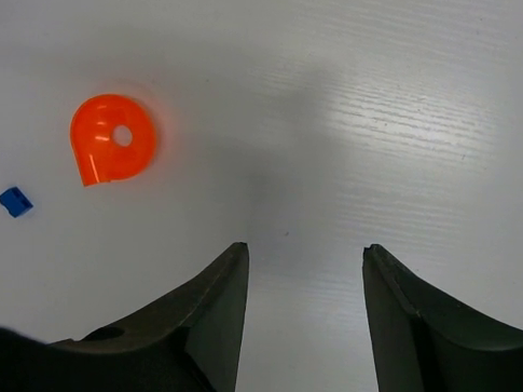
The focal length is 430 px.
Would shoving the round orange plastic dish at pixel [105, 160] leftward bring it closer to the middle of the picture?
(a) no
(b) yes
=> (a) no
Seen from the wrist camera, if the arm fetches the blue lego at pixel [14, 200] and brings it back to the gripper's starting point, is the trip back a move to the left?
(a) yes
(b) no
=> (b) no
